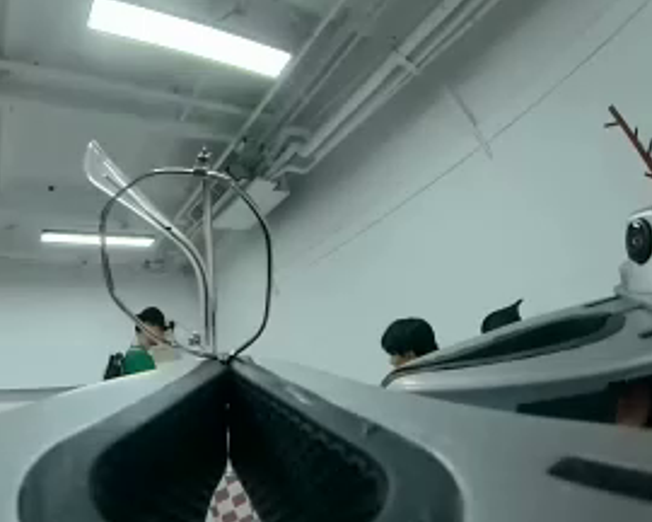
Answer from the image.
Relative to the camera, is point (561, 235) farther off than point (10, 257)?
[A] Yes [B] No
B
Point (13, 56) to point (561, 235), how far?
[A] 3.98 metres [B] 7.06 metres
A
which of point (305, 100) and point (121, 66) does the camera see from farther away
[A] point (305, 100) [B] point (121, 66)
A
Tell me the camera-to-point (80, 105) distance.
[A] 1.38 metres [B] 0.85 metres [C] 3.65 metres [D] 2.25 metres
D
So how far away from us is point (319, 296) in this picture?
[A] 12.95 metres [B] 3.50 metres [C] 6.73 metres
B
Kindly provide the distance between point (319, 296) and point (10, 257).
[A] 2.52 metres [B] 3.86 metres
B
